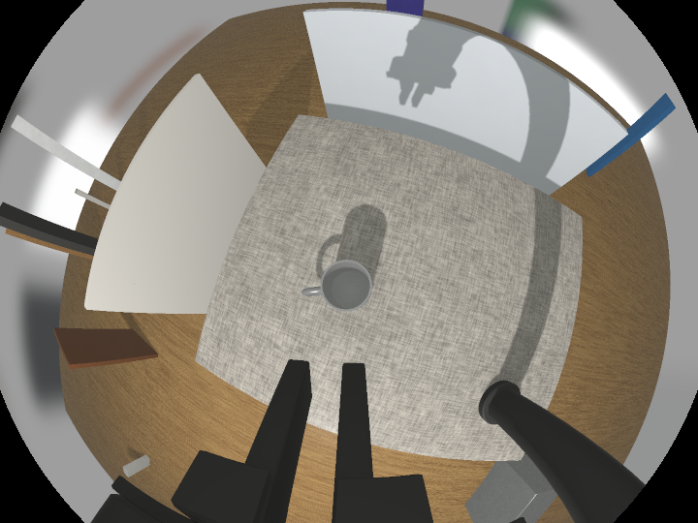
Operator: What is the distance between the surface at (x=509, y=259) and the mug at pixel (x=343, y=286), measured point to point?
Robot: 32 centimeters
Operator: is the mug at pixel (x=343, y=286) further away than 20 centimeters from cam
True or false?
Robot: True
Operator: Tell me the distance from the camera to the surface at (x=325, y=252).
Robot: 41 centimeters
